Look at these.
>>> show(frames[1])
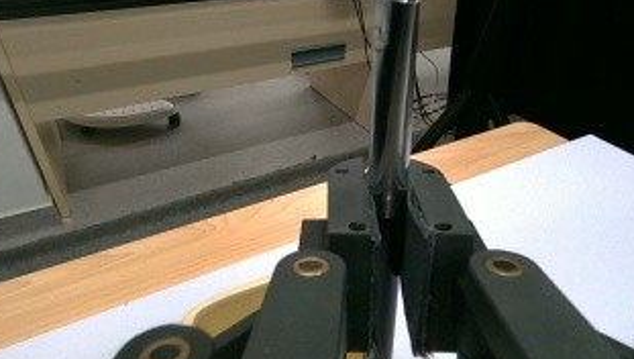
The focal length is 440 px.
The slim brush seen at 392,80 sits 3.3 inches from the camera.
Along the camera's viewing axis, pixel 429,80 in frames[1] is 77.8 inches out.
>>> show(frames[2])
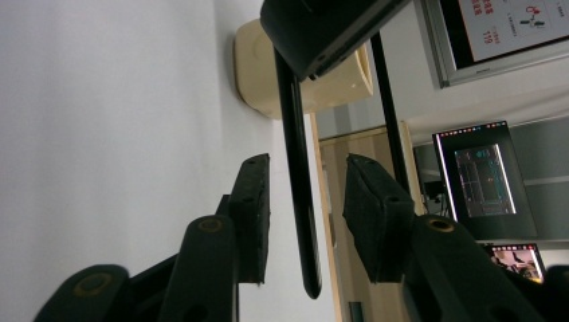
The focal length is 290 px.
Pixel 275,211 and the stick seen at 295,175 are 7.9 inches apart.
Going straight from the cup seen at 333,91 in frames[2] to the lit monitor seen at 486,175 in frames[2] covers 65.4 inches.
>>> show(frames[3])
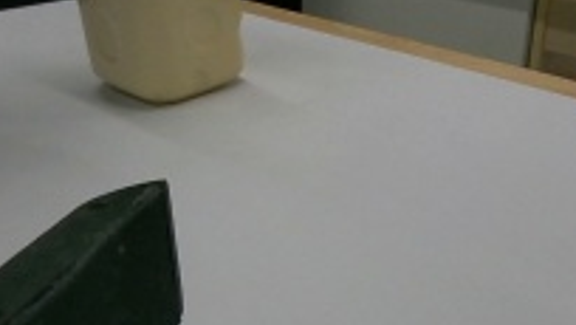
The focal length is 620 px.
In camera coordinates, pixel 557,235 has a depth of 10.3 inches.
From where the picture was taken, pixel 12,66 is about 19.3 inches away.
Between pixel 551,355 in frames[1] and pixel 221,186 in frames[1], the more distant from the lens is pixel 221,186 in frames[1].
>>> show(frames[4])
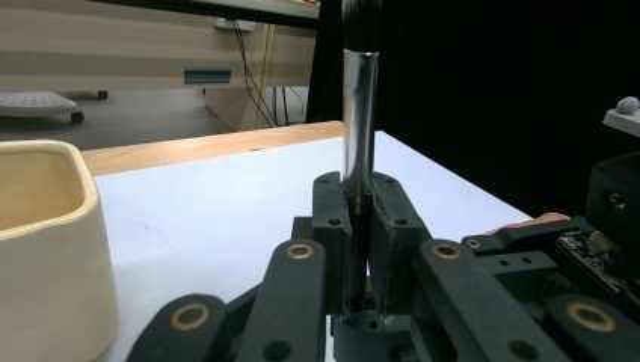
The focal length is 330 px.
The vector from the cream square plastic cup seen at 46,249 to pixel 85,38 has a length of 50.6 inches.
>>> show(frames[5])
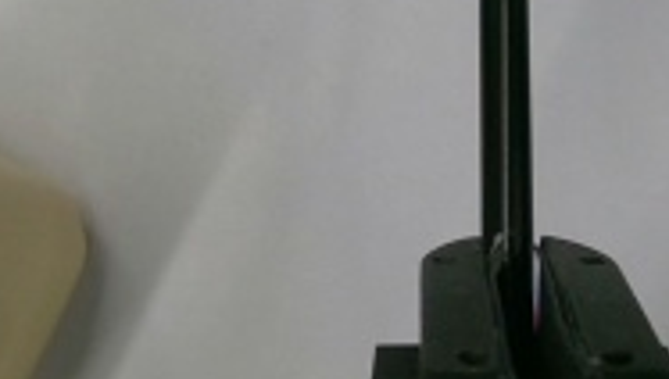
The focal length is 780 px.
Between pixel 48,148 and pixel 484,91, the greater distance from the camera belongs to pixel 48,148.
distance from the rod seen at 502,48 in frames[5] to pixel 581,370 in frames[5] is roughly 1.6 inches
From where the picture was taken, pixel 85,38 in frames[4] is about 43.3 inches away.
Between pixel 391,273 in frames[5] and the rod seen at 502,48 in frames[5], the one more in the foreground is the rod seen at 502,48 in frames[5].
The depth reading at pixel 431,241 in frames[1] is 3.1 inches.
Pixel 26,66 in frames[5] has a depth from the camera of 9.8 inches.
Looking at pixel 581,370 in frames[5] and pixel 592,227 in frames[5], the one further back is pixel 592,227 in frames[5].
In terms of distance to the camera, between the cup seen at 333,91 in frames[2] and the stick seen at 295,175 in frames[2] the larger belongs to the cup.
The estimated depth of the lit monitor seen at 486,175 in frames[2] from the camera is 60.7 inches.
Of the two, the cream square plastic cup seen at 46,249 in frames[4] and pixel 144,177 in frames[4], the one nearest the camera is the cream square plastic cup seen at 46,249 in frames[4].
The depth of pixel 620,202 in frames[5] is 7.4 inches.
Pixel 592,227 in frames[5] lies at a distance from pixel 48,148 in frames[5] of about 6.2 inches.
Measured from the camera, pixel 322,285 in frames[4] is 2.4 inches away.
